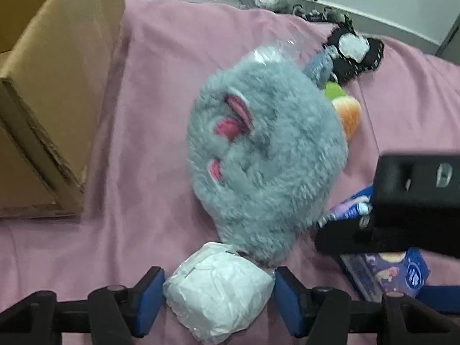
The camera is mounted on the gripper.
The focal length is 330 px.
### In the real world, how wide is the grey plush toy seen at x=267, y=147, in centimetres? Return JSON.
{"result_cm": 7.6}

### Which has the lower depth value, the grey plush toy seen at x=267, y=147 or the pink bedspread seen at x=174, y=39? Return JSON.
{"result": "grey plush toy"}

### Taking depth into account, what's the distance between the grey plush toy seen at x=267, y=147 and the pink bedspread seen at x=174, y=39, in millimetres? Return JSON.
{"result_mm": 182}

